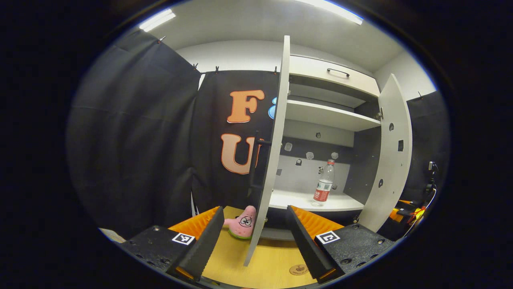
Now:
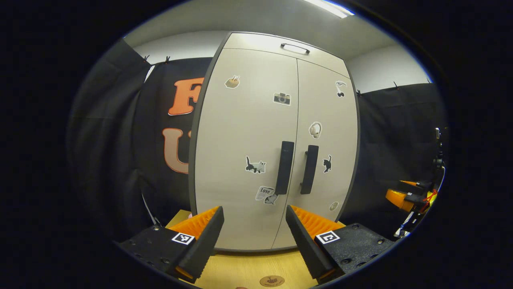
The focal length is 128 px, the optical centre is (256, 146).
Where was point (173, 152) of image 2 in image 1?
[230, 154]
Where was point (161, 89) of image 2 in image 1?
[216, 97]
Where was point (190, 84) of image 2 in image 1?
[245, 96]
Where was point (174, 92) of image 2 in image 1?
[231, 102]
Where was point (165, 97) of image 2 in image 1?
[222, 106]
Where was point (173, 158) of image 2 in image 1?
[230, 160]
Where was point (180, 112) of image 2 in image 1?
[239, 121]
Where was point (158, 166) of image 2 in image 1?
[212, 166]
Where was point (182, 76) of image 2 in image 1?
[236, 87]
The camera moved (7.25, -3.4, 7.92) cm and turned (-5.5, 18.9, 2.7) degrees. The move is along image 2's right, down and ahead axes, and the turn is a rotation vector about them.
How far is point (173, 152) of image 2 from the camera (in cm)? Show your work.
In image 1: (230, 154)
Lens distortion: too large to triangulate
Depth ≈ 67.8 cm
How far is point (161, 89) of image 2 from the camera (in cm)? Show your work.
In image 1: (216, 97)
Lens distortion: too large to triangulate
Depth ≈ 66.1 cm
